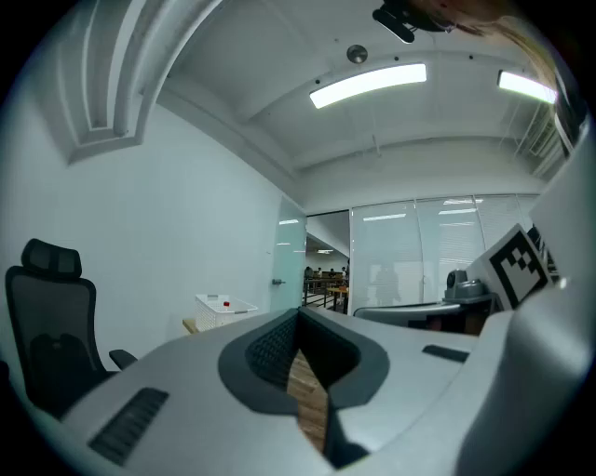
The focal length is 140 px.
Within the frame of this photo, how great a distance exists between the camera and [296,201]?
2996 mm

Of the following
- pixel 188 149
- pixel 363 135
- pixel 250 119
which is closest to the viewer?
pixel 188 149

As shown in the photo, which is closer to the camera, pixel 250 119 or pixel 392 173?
pixel 250 119

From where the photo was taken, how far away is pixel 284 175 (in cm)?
268.6

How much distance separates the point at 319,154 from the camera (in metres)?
2.45

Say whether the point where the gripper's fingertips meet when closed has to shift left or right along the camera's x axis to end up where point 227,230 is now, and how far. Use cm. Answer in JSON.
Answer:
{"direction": "left", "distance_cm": 77.1}

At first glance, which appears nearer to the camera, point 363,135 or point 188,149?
point 188,149

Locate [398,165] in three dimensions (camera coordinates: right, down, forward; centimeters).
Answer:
(186.1, -137.7, 211.9)

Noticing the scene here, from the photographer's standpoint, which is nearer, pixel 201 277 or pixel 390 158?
pixel 201 277

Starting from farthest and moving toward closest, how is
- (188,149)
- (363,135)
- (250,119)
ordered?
1. (363,135)
2. (250,119)
3. (188,149)

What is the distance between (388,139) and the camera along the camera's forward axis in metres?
1.88

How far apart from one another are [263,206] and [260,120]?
145.7cm

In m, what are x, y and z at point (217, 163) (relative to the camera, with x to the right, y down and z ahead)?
(-0.879, -0.828, 1.305)

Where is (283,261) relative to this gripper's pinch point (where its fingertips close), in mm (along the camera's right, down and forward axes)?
(-229, 301, 2013)

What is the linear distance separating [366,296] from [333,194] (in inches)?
75.65

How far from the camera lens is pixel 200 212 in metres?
1.18

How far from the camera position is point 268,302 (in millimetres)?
1890

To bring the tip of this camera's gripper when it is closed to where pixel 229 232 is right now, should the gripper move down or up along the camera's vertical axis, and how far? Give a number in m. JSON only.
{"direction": "up", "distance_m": 0.117}

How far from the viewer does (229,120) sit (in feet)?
4.86

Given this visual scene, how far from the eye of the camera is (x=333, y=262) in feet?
15.15

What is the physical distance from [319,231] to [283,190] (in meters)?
1.57

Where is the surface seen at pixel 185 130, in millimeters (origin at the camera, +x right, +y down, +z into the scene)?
(-1111, -1075, 961)

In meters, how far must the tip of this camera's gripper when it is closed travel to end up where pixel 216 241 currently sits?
1.47

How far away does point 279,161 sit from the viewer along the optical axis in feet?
8.00

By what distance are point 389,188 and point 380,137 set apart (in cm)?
91.6

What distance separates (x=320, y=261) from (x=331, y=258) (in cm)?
38.1

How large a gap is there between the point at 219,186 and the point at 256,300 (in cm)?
145.6
